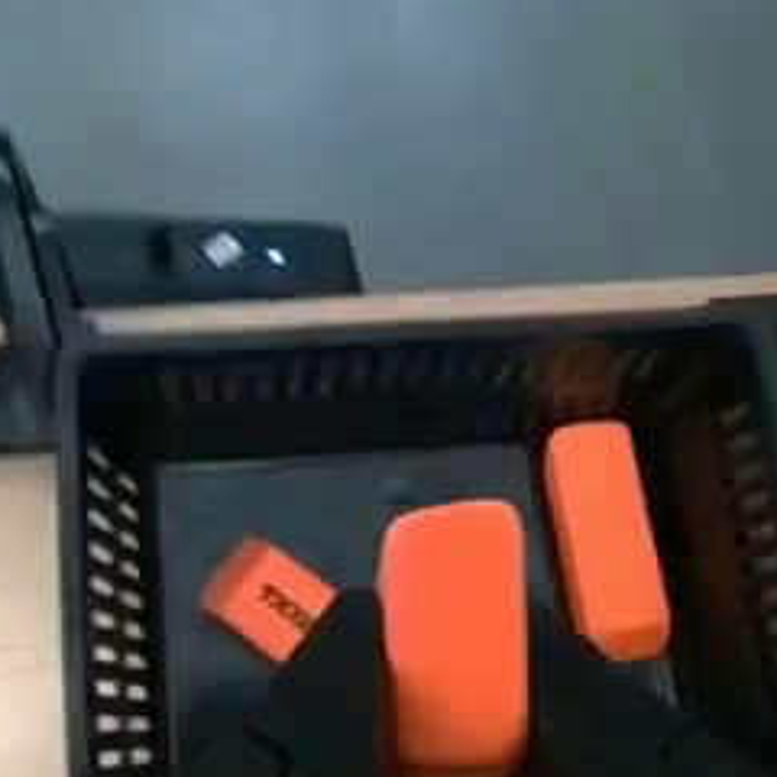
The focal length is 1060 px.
Q: If a hook dragged the orange eraser at (594, 480) horizontally until it reached the nearer side edge of the picture, would it move left or right?
A: Right
Q: A person stands in front of the camera, facing it. Which of their hands, right or left, is nearer to the orange eraser at (594, 480)?
A: Left
